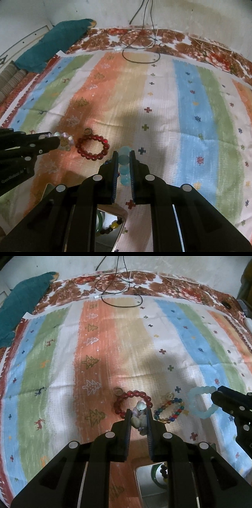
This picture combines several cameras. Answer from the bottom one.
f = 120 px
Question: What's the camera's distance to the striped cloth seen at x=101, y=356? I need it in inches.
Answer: 11.2

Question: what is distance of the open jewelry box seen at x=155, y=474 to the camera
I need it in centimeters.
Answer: 16.6

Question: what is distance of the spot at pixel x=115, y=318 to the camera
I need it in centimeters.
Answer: 35.8

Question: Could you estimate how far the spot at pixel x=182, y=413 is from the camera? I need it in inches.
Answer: 9.0

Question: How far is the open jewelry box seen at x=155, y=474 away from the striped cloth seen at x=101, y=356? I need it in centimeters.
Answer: 28.5

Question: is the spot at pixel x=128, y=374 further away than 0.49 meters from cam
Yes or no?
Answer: no

